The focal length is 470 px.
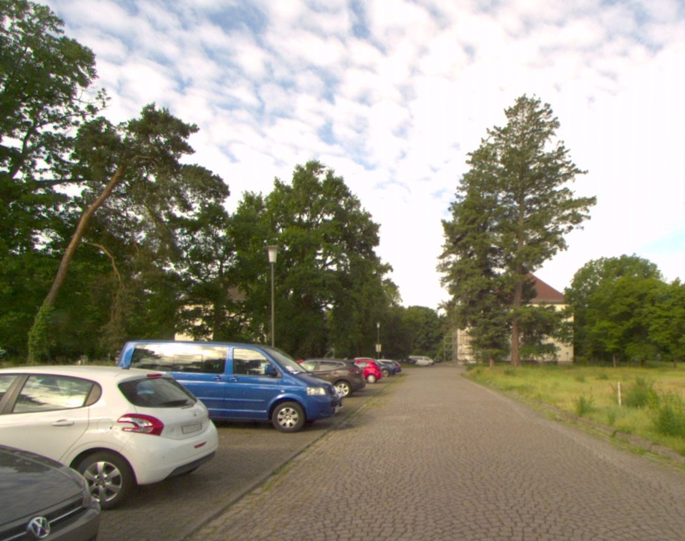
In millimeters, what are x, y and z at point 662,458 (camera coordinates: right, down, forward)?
(5155, 2946, 6321)

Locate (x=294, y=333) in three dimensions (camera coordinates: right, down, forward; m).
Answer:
(-5.31, 7.66, 57.56)

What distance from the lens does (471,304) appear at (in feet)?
168

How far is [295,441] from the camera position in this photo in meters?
9.63

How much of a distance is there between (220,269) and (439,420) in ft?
143

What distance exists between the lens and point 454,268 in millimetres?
49735

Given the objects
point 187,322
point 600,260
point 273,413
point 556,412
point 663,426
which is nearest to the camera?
point 663,426

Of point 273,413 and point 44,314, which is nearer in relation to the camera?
point 273,413

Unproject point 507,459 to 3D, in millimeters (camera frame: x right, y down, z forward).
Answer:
(2695, 3048, 6915)

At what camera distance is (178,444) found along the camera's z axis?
549 cm

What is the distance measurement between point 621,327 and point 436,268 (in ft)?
73.6

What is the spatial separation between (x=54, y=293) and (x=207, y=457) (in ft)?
113

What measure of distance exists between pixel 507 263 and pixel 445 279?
7.57 m

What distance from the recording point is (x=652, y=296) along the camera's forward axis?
46.5 m

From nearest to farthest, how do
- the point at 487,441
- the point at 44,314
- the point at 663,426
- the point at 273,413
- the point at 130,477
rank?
the point at 130,477 → the point at 663,426 → the point at 487,441 → the point at 273,413 → the point at 44,314

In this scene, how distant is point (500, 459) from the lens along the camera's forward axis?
270 inches

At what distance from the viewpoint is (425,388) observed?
23405 mm

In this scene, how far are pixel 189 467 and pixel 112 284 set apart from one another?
3456 cm

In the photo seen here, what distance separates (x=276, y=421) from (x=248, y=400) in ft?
2.45

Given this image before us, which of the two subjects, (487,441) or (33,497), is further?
(487,441)

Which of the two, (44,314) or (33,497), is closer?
(33,497)

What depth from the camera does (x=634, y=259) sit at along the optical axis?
216 ft

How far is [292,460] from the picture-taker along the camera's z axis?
307 inches
